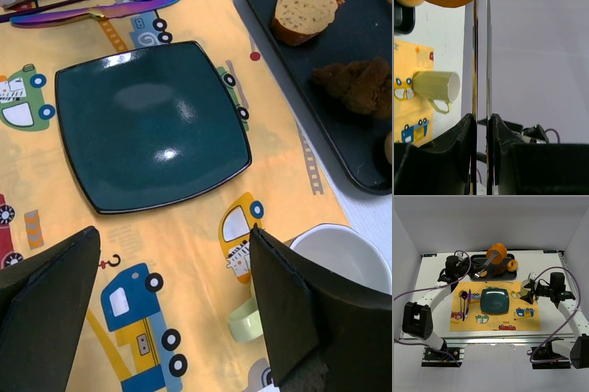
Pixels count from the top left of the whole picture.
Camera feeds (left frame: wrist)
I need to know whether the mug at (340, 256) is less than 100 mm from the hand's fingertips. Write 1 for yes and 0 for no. 0
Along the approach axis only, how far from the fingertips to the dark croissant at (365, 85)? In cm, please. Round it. 23 cm
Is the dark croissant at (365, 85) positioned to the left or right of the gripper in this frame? right
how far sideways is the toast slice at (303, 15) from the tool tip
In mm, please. right 150 mm
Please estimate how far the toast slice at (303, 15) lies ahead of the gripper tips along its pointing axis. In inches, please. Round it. 14 in
